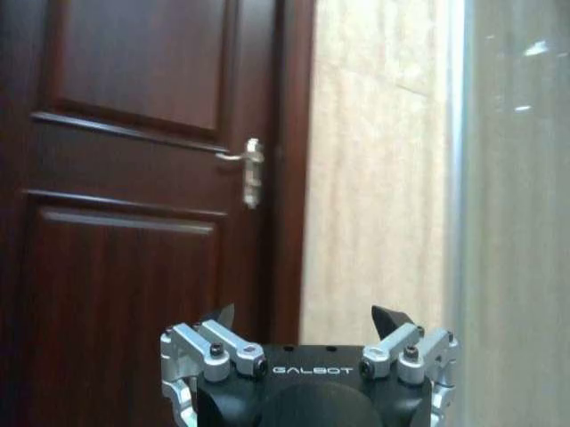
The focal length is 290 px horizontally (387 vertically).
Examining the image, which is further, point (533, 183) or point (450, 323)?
point (533, 183)

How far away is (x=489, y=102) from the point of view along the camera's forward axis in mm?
979

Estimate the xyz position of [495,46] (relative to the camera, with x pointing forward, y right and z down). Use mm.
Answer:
(1009, 716, -451)

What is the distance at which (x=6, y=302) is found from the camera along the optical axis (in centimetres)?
62.5

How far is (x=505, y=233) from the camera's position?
99.4 centimetres

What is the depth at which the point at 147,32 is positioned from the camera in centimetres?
74.6

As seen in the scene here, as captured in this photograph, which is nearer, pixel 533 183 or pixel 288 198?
pixel 288 198

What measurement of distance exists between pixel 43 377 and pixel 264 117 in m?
0.711

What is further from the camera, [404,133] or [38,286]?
[404,133]

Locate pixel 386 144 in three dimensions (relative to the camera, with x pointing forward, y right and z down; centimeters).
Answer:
(85.8, 28.6, -16.4)

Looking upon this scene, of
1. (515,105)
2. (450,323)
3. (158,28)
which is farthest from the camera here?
(515,105)

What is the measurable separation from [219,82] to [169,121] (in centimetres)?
15.8

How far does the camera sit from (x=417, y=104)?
90.5 cm

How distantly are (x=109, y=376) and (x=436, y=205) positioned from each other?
38.11 inches

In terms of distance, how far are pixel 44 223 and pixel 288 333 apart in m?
0.593

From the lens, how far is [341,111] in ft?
2.675

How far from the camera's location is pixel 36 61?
26.06 inches

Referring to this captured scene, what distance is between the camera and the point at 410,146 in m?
0.886

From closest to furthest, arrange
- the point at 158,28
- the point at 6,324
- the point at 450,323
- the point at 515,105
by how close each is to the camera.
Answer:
1. the point at 6,324
2. the point at 158,28
3. the point at 450,323
4. the point at 515,105

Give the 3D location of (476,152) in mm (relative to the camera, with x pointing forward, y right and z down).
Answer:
(967, 623, -166)

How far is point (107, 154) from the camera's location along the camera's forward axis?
2.304ft

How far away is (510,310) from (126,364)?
3.874 feet

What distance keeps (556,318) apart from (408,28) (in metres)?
0.951
